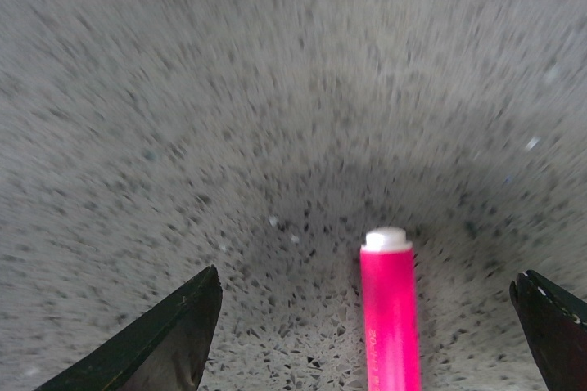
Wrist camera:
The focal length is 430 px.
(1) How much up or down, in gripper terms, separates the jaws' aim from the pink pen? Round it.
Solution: It's 2cm down.
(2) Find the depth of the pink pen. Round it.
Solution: About 11cm.
